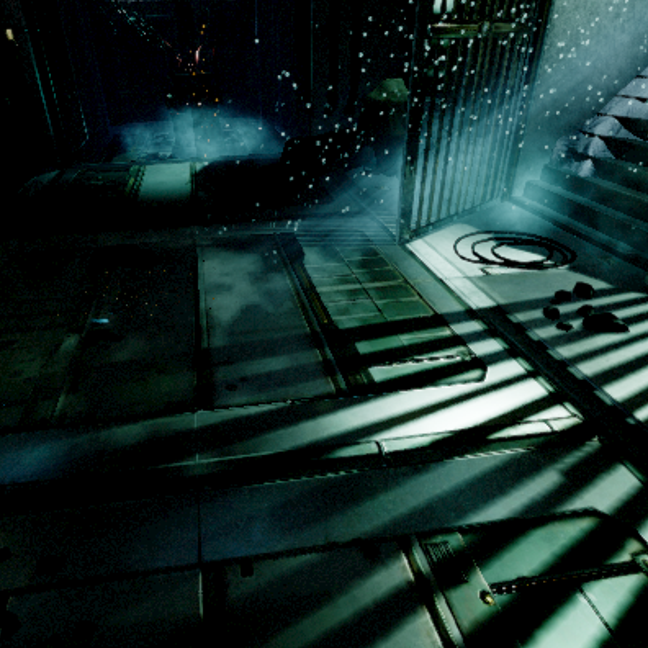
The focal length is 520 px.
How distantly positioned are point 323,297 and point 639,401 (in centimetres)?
196

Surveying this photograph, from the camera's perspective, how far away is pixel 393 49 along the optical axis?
8233 millimetres

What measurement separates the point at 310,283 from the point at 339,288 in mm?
223

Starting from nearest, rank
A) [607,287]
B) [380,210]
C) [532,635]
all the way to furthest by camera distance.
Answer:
[532,635] → [607,287] → [380,210]

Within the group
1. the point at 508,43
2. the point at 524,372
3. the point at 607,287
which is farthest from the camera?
the point at 508,43

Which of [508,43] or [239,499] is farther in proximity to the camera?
[508,43]

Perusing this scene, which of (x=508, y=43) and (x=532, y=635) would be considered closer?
(x=532, y=635)

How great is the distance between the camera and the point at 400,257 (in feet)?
14.5

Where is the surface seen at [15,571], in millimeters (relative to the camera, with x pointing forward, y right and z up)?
(1627, -1060, -848)

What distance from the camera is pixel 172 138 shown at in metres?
11.1

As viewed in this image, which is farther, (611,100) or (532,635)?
(611,100)

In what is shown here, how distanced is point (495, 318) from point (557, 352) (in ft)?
1.61

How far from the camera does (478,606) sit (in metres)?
1.57

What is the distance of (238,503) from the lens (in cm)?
195

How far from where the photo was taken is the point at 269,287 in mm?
3835

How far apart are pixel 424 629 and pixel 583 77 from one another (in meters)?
5.58

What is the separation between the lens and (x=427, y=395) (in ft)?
8.66

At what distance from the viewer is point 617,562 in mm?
1750

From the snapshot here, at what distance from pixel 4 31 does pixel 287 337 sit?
6.78 metres

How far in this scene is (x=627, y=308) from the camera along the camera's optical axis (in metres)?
3.57

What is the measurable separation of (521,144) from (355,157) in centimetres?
262

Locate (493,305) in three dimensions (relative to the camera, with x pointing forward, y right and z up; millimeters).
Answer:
(3601, 1109, 101)

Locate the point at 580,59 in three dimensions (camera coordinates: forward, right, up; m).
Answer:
(5.46, 2.35, 2.39)
